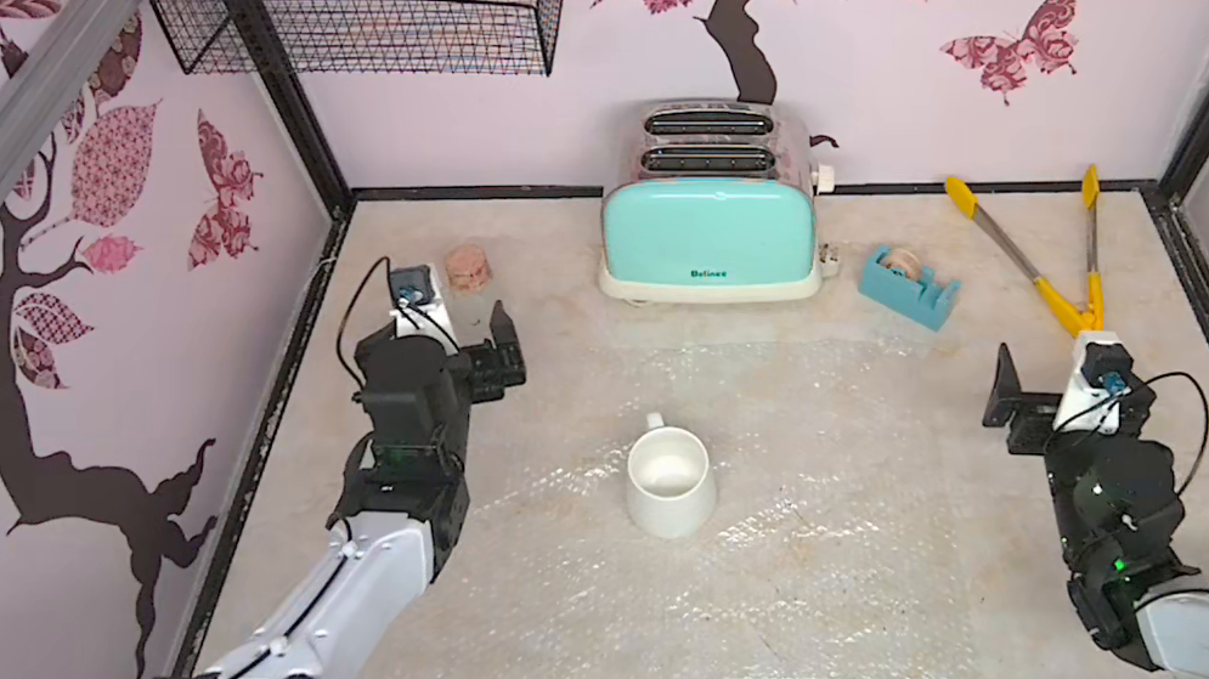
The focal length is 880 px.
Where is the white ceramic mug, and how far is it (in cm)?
(670, 490), 84.9 cm
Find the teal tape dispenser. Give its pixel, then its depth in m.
(897, 281), 1.072 m
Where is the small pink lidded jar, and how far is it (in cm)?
(469, 271), 100.2 cm
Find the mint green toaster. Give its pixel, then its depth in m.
(715, 199), 0.983 m
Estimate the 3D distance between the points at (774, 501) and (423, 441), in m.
0.413
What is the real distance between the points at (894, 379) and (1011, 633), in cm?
30.1
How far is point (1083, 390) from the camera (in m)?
0.721
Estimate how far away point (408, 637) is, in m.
0.855
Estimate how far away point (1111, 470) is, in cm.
65.9
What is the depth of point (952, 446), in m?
0.989
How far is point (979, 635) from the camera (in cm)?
85.7
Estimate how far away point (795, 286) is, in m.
1.083
